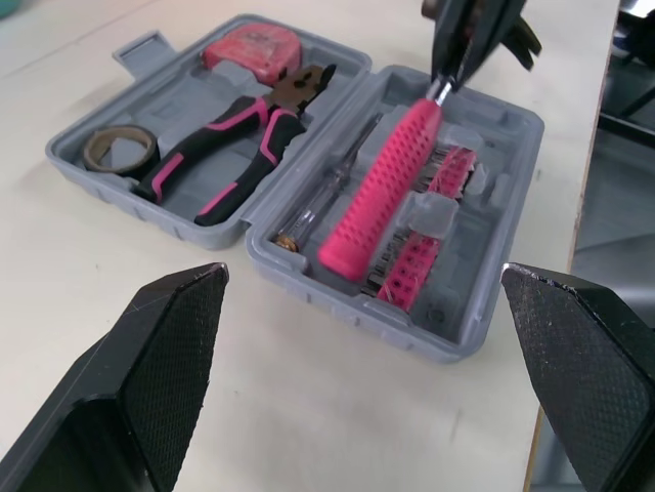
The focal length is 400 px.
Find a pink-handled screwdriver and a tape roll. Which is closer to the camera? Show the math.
Pink-handled screwdriver: at (346, 251), depth ≈ 19.3 cm
Tape roll: at (98, 144), depth ≈ 23.6 cm
Comparison: 19.3 < 23.6
Closer to the camera: pink-handled screwdriver
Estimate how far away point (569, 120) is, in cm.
31.8
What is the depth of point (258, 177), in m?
0.229
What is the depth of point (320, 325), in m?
0.192
